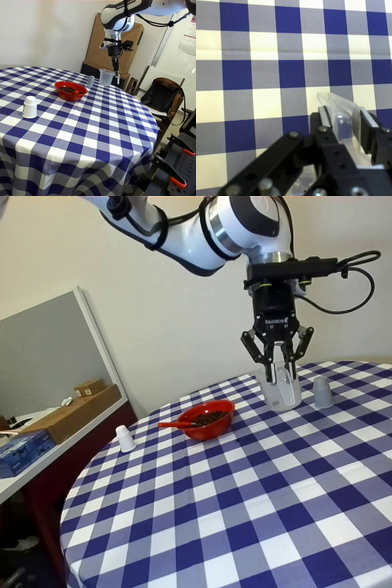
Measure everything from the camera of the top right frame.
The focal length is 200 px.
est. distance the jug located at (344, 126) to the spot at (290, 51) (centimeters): 19.2
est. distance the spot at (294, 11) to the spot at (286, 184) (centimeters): 28.8
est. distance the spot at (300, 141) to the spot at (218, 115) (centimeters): 20.8
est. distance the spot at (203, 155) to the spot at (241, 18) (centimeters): 20.7
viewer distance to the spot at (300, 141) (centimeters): 11.5
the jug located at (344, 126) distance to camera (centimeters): 15.8
